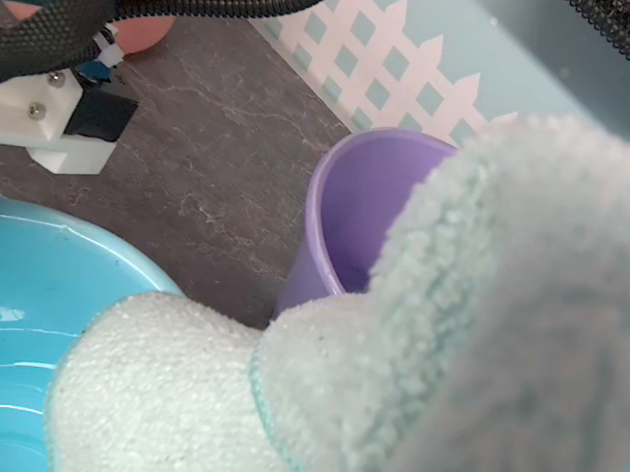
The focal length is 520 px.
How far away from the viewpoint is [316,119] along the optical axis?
67.5cm

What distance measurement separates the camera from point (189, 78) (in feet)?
2.078

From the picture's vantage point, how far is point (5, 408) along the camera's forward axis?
0.338 metres

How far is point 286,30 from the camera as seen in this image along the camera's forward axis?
786 millimetres

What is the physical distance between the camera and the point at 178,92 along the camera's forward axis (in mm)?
618

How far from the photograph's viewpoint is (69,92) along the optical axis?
23.4 centimetres

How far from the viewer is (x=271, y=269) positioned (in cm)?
53.4

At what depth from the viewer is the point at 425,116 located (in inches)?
26.89
